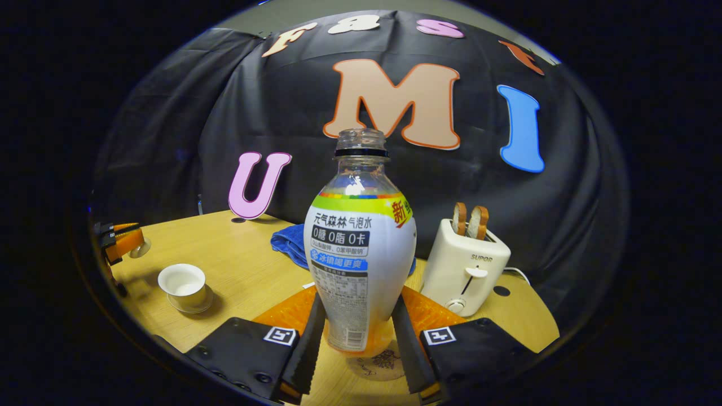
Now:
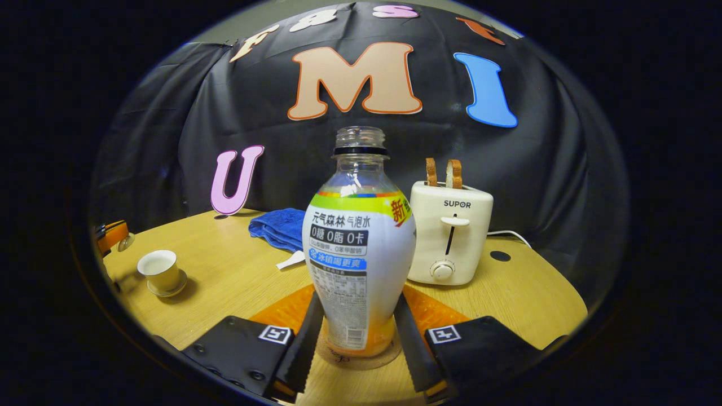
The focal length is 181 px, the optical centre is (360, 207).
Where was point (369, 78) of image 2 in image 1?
[412, 104]
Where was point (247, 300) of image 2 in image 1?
hidden
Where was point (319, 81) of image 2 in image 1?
[360, 98]
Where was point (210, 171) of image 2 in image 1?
[230, 170]
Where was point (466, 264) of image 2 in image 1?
[475, 302]
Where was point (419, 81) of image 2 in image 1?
[461, 114]
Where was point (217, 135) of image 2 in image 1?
[242, 134]
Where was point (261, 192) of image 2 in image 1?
[284, 200]
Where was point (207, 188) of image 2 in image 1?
[225, 186]
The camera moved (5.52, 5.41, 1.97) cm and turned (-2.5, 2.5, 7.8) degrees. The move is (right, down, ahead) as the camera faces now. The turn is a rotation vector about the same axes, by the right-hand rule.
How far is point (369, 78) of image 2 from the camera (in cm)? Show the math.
Match in image 1: (412, 104)
Lens distortion: too large to triangulate
Estimated depth ≈ 40.7 cm
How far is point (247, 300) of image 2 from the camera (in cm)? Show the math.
Match in image 1: hidden, so can't triangulate
Estimated depth ≈ 18.9 cm
